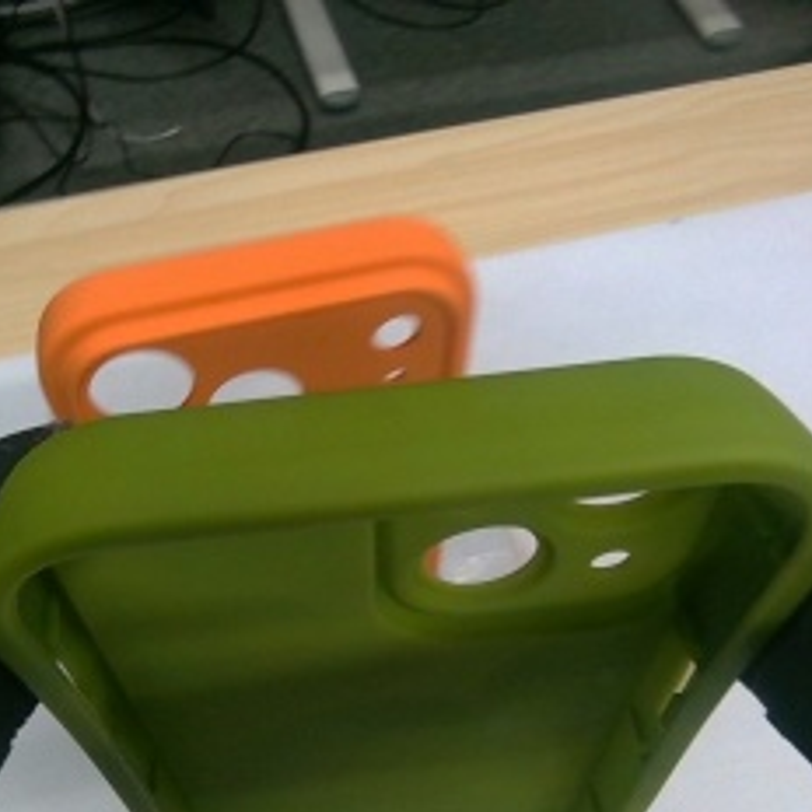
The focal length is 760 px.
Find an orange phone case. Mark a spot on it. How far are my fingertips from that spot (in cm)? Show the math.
Where the fingertips would meet: at (376, 463), depth ≈ 11.2 cm
Orange phone case: at (267, 330), depth ≈ 11.8 cm
Forward = object depth - fingertip depth = 11.8 - 11.2 = 0.6 cm
Right of the fingertips ≈ -1.6 cm
Down from the fingertips ≈ -2.0 cm
Straight-line distance = sqrt(forward^2 + right^2 + down^2) = sqrt(0.6^2 + (-1.6)^2 + (-2.0)^2) = 2.6 cm
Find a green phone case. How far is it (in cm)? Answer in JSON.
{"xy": [407, 579], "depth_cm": 7.8}
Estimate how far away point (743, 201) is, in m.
0.355
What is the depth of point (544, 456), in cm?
6.1
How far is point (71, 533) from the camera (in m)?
0.061
